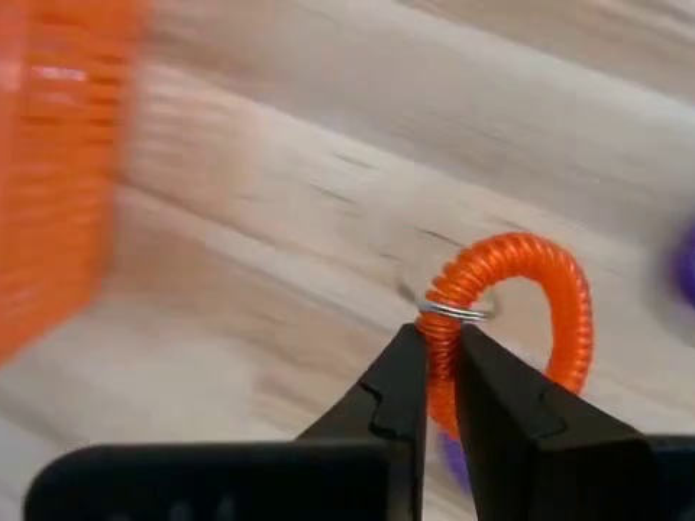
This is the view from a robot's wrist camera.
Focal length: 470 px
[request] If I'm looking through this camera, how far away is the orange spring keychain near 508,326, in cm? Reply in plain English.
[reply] From the viewpoint of this photo, the orange spring keychain near 508,326 is 15.7cm away.
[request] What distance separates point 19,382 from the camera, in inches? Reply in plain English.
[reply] Point 19,382 appears at a camera distance of 9.0in.
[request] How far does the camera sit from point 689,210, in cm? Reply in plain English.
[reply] Point 689,210 lies at roughly 13.3cm from the camera.
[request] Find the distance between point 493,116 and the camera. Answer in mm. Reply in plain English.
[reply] Point 493,116 is at a depth of 144mm.
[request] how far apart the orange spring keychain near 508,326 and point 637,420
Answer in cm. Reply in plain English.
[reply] The distance of the orange spring keychain near 508,326 from point 637,420 is about 5.4cm.
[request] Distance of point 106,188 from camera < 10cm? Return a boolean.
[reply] false
